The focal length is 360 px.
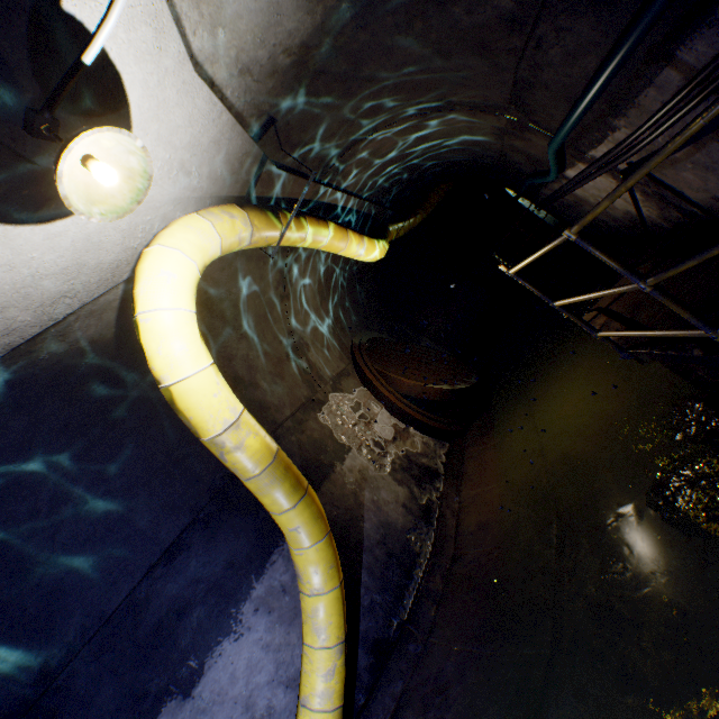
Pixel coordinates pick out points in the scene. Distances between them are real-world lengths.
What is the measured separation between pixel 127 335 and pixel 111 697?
10.9ft

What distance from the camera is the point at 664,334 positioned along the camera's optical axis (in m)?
2.38

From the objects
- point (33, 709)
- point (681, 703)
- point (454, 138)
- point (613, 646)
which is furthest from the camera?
point (454, 138)

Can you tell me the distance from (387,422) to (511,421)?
2.37 m

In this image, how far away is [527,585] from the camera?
360 cm

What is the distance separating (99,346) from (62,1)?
2.36 meters

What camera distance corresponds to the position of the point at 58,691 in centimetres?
320

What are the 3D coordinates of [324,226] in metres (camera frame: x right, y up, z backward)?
(-0.46, 1.72, -4.66)

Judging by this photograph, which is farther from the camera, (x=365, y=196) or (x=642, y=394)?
(x=365, y=196)

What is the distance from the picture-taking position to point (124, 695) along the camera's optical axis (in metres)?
3.31

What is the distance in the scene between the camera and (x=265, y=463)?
9.82 feet

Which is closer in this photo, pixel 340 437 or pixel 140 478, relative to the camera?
pixel 140 478

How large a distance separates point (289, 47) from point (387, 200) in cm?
537

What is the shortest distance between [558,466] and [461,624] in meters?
2.29

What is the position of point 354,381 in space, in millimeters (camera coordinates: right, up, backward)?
(-95, -411, -6750)

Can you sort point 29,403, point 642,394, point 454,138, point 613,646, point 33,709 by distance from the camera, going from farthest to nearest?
point 454,138, point 642,394, point 33,709, point 29,403, point 613,646

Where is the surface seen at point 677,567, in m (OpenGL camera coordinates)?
(2.33, -1.53, -2.63)

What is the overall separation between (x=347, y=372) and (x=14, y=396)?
470cm

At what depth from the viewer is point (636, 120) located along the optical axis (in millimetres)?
2789

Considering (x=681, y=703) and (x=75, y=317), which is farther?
(x=75, y=317)

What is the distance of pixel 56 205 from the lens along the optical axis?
2.16 metres

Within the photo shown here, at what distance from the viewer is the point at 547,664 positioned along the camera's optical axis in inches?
114

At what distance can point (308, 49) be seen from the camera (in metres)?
2.80
